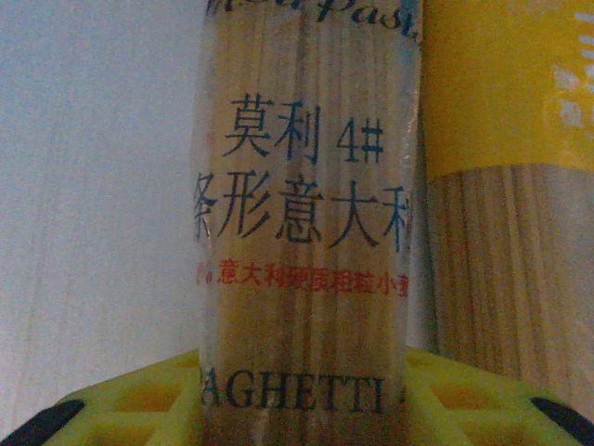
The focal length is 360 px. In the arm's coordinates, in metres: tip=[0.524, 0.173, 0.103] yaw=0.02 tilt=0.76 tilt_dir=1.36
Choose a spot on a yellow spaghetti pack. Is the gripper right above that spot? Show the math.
Yellow spaghetti pack: pixel (510, 186)
Spot straight below the gripper: (303, 361)
Gap right in the picture ~ 0.065 m
Gap up in the picture ~ 0.049 m
Picture right, in the arm's axes = (cos(yaw), sin(yaw)) = (cos(0.02), sin(0.02)) = (1.000, 0.020)
Picture up, in the arm's axes = (-sin(yaw), cos(yaw)) = (-0.020, 1.000)
Move = gap right * picture right + gap up * picture up = 0.065 * (1.000, 0.020) + 0.049 * (-0.020, 1.000) = (0.064, 0.050) m
Target = tip + move = (0.524, 0.173) + (0.064, 0.050) = (0.588, 0.223) m
Length of the move = sqrt(0.064**2 + 0.050**2) = 0.081 m
Lined up (within 0.02 m)? 0.081 >= 0.02, so no
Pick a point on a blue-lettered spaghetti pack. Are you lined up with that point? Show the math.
Blue-lettered spaghetti pack: pixel (302, 232)
Spot straight below the gripper: (303, 361)
Gap right in the picture ~ -0.006 m
Gap up in the picture ~ 0.025 m
Picture right, in the arm's axes = (cos(yaw), sin(yaw)) = (cos(0.02), sin(0.02)) = (1.000, 0.020)
Picture up, in the arm's axes = (-sin(yaw), cos(yaw)) = (-0.020, 1.000)
Move = gap right * picture right + gap up * picture up = -0.006 * (1.000, 0.020) + 0.025 * (-0.020, 1.000) = (-0.007, 0.025) m
Target = tip + move = (0.524, 0.173) + (-0.007, 0.025) = (0.517, 0.198) m
Length of the move = sqrt((-0.007)**2 + 0.025**2) = 0.026 m
Lined up (within 0.02 m)? 0.026 >= 0.02, so no
